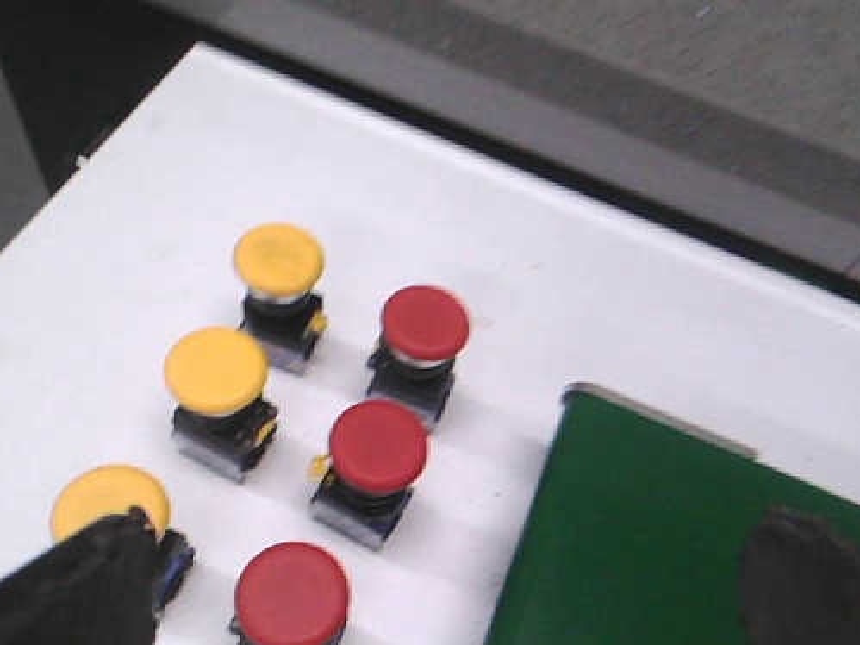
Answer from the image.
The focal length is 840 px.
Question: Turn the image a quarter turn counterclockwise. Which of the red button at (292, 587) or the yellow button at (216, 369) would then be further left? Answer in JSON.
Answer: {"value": "the yellow button"}

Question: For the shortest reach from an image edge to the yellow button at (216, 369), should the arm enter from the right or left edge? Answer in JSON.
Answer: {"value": "left"}

